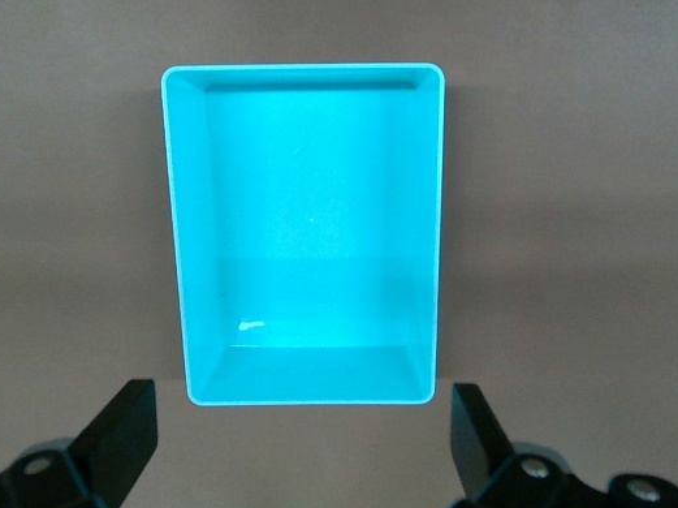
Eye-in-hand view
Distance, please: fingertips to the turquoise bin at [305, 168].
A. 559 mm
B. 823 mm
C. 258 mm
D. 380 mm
D.
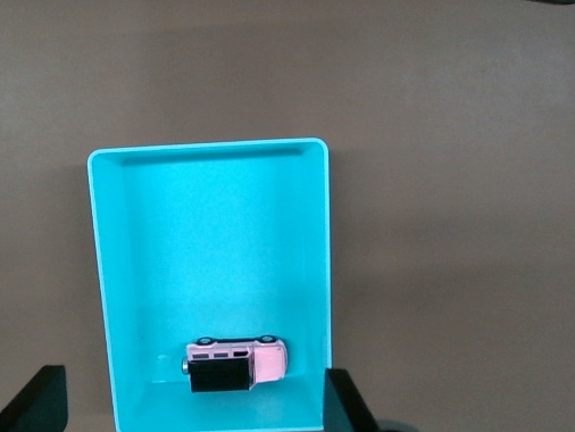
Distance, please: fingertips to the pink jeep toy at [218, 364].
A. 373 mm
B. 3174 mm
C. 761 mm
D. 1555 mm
A.
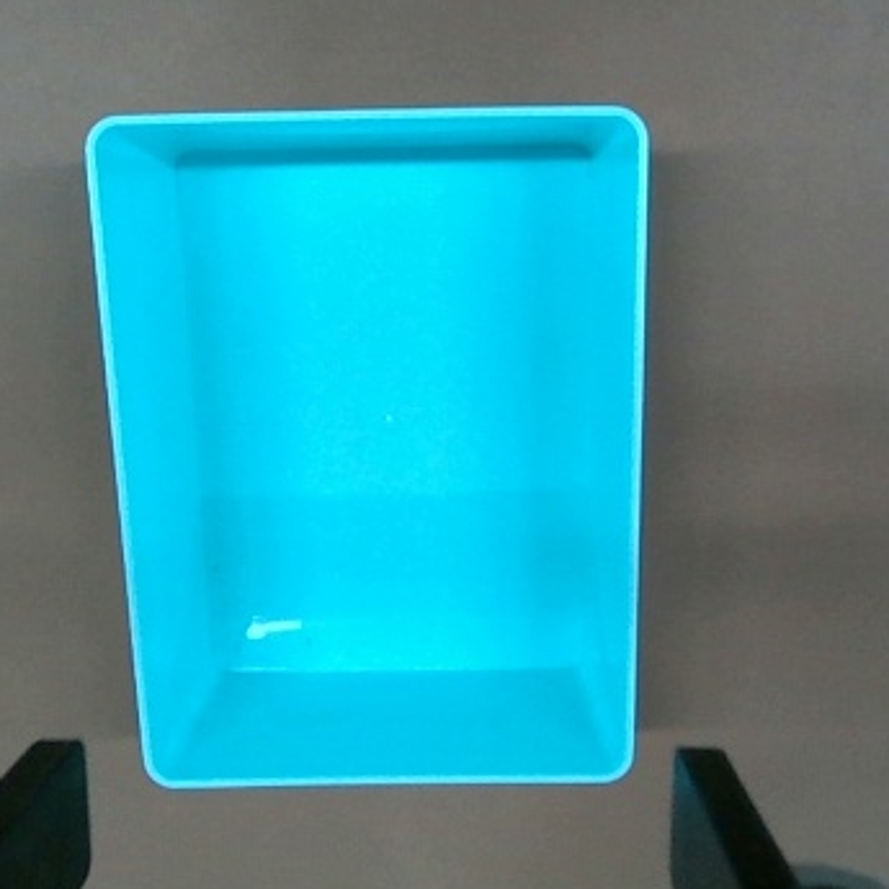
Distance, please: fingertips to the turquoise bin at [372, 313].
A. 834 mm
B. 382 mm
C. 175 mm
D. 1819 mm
B.
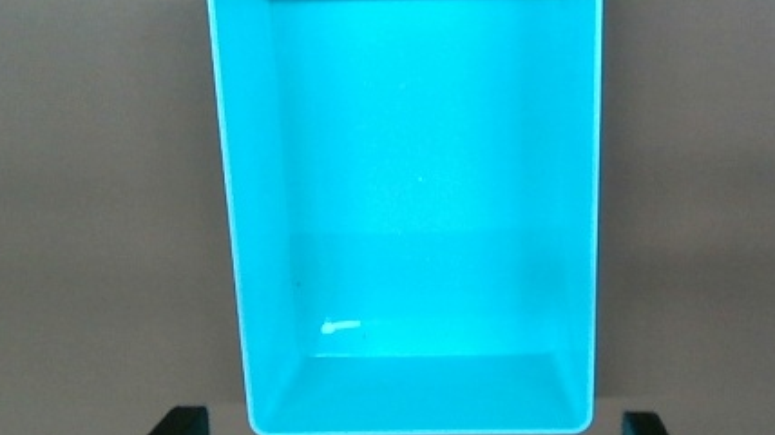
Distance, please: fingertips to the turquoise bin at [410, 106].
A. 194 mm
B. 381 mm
B.
